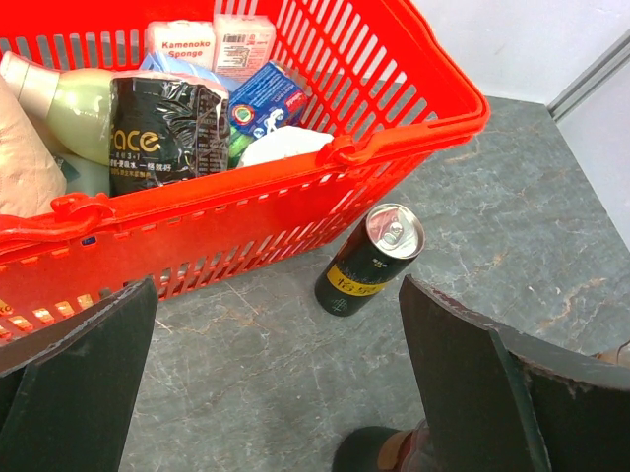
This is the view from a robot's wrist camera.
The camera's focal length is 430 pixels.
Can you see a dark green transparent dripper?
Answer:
nope
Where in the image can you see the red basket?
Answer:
(x=254, y=211)
